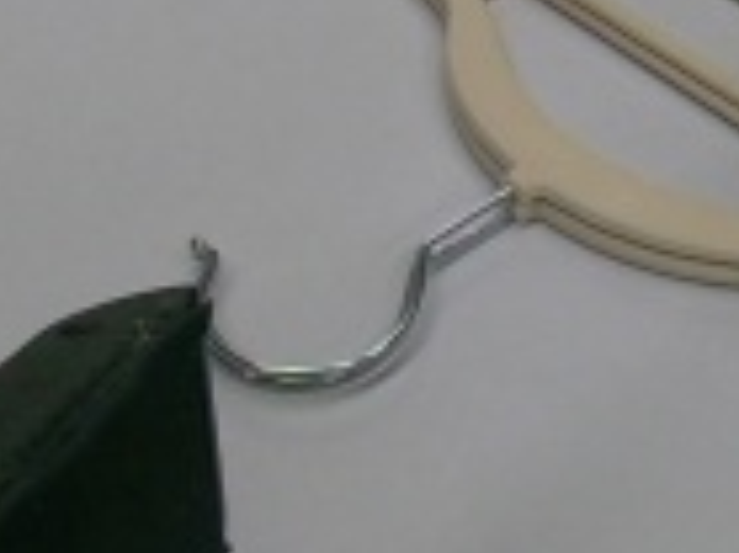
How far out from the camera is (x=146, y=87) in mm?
312

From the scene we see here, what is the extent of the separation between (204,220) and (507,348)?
0.079 meters

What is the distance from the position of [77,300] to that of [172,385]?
180 millimetres

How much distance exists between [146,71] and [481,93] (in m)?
0.088

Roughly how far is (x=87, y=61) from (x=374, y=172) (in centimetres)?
8.7

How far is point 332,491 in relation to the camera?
226 mm

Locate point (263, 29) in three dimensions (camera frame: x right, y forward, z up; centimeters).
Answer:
(-2.8, 32.8, 6.8)

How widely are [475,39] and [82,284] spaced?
121mm

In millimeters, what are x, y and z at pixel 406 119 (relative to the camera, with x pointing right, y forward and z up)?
(11, 300, 40)

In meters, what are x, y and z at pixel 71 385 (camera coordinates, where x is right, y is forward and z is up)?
(-0.019, 0.082, -0.007)

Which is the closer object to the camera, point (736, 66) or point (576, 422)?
point (576, 422)

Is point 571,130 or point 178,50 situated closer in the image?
point 571,130

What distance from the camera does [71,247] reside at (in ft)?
0.897

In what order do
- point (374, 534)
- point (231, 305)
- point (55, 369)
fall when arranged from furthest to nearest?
point (231, 305), point (374, 534), point (55, 369)

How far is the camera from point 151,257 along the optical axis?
27.0 centimetres

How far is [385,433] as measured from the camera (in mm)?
235

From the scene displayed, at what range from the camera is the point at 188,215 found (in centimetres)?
27.9

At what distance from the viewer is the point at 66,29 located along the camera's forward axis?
12.97 inches

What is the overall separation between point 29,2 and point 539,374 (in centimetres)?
18.6

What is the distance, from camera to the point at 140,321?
90 millimetres

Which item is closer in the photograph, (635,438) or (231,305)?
(635,438)

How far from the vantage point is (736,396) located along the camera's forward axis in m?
0.236

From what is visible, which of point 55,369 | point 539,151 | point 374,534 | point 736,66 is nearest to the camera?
point 55,369
